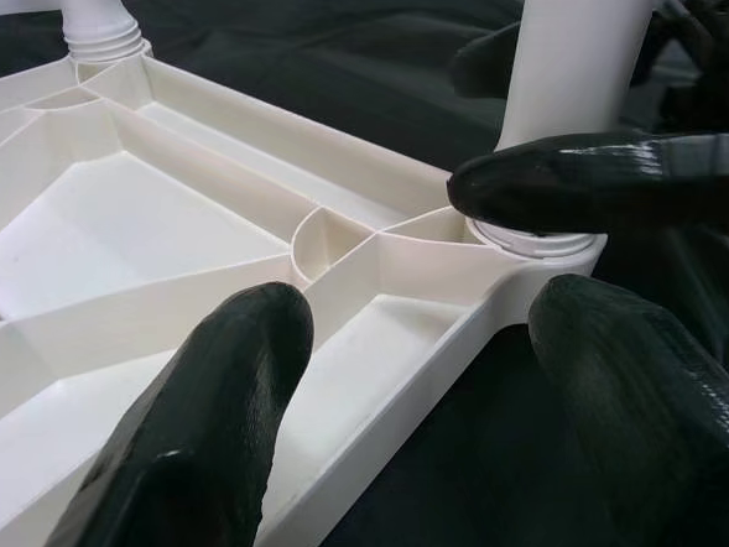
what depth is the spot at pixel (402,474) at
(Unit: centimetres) The camera sees the spot at pixel (402,474) at a depth of 14.7 centimetres.
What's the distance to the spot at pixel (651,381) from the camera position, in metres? The distance between the lens and the spot at pixel (651,381) is 0.063 metres.
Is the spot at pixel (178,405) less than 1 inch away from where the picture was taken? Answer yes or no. No
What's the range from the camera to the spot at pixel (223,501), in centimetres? The depth of the spot at pixel (223,501) is 6.1 centimetres.
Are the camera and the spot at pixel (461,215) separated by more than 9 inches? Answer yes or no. No
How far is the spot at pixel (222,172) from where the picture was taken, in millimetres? Looking through the camera, the spot at pixel (222,172) is about 240 millimetres away.
